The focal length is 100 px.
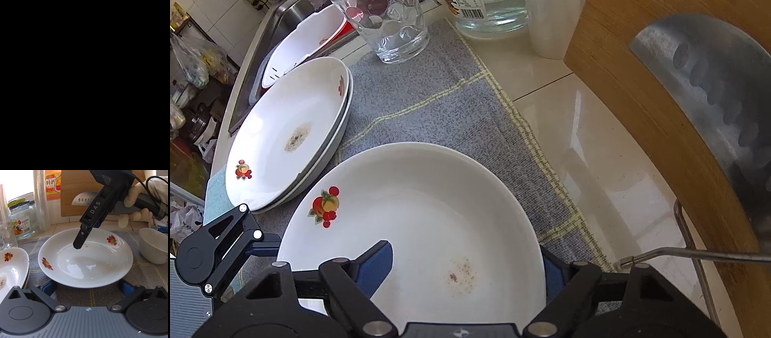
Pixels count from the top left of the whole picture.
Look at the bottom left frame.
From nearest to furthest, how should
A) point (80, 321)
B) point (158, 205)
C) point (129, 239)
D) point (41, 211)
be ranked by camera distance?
point (80, 321), point (158, 205), point (129, 239), point (41, 211)

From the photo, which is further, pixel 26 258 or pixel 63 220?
pixel 63 220

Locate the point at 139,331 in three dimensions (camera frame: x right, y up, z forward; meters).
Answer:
(0.030, -0.043, 0.033)

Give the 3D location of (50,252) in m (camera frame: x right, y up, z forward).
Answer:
(-0.070, 0.003, 0.194)

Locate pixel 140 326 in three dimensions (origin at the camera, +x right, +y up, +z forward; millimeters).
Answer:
(32, -41, 36)

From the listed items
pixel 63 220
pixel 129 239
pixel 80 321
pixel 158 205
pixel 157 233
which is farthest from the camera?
pixel 63 220

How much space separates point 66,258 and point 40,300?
0.12m

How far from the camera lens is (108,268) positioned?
16.7 centimetres

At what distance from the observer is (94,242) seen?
0.752 ft

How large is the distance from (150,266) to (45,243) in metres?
0.24

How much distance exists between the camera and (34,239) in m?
0.29

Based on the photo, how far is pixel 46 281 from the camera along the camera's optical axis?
15.5 cm

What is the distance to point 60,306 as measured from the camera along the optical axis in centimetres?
6.3

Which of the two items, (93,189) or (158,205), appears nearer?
(158,205)

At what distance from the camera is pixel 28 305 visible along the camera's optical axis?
5.6cm

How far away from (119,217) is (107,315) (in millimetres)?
176

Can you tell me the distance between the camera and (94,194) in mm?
267

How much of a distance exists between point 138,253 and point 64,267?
17.6cm

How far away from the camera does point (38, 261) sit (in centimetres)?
15.1

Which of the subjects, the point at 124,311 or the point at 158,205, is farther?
the point at 158,205

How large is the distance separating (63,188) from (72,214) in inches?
3.92

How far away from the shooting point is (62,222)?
393mm

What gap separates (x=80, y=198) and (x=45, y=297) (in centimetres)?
29.2
